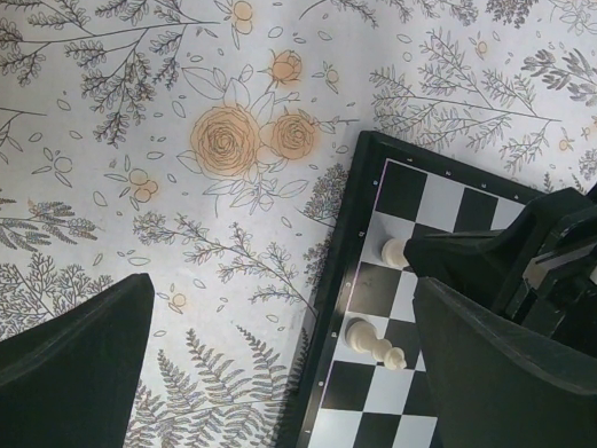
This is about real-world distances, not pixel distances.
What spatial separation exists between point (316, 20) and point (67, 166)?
0.161 m

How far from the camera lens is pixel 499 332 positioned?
0.098m

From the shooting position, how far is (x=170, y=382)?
0.921ft

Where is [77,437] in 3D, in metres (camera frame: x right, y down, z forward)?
(-0.043, 0.041, 0.094)

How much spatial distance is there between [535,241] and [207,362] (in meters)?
0.197

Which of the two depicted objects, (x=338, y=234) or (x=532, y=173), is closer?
(x=338, y=234)

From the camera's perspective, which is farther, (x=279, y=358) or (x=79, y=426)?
(x=279, y=358)

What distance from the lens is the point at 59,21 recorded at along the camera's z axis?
234 millimetres

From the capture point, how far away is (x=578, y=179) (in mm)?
389

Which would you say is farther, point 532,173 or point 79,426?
point 532,173

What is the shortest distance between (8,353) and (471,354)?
8.9 centimetres

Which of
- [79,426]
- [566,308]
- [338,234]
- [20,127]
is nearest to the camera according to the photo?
[79,426]

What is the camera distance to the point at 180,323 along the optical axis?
0.279 m

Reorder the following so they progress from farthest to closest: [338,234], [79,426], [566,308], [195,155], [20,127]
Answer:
[338,234]
[195,155]
[20,127]
[566,308]
[79,426]

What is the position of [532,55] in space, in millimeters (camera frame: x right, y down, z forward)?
(168, -121, 354)

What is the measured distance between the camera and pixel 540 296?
157 mm

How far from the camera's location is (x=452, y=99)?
0.331m

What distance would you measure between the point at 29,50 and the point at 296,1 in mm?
143

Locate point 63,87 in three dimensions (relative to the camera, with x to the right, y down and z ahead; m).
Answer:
(-0.115, -0.067, 0.239)

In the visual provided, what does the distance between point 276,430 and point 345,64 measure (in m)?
0.232

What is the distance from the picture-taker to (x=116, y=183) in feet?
0.835

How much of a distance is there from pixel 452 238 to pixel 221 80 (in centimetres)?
14.9

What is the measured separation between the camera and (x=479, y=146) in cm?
34.6
